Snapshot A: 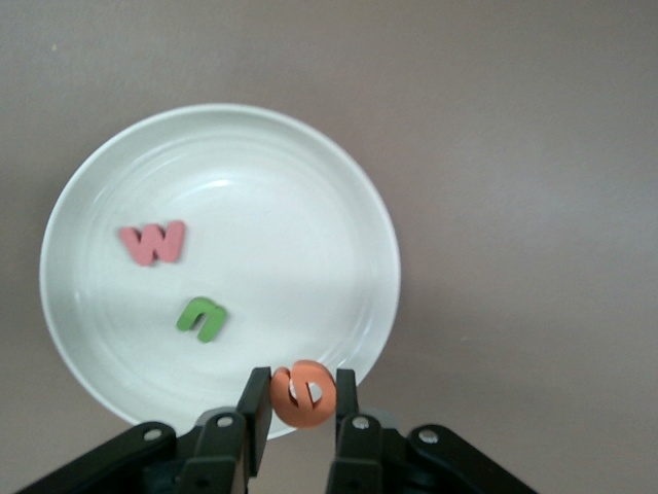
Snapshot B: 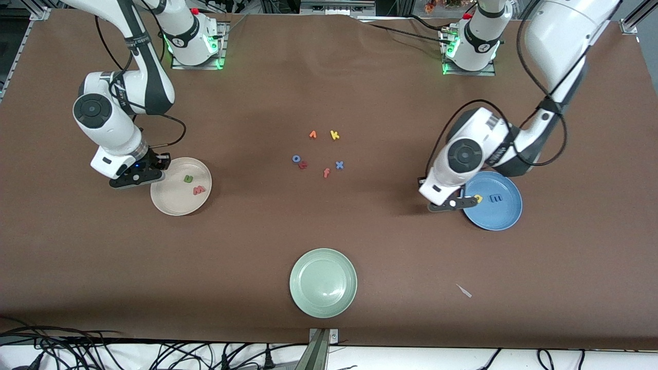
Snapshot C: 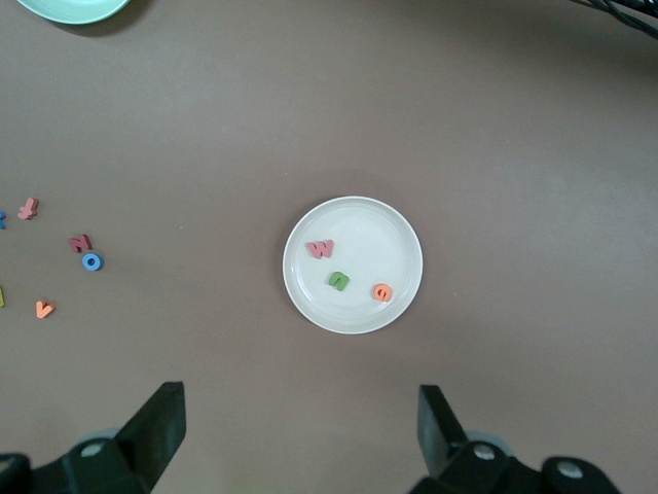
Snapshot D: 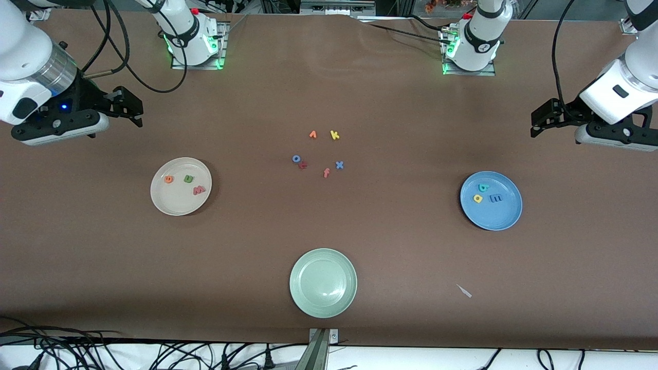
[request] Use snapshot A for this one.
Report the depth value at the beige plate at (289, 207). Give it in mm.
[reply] Roughly 241 mm
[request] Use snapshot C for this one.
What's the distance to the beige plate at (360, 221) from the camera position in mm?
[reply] Roughly 571 mm
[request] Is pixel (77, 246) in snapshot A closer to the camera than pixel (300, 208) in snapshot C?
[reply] Yes
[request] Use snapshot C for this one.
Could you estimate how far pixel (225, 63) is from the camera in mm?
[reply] Roughly 541 mm
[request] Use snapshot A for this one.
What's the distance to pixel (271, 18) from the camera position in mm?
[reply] Roughly 229 mm
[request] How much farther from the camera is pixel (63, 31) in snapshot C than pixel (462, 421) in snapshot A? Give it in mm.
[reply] 244 mm
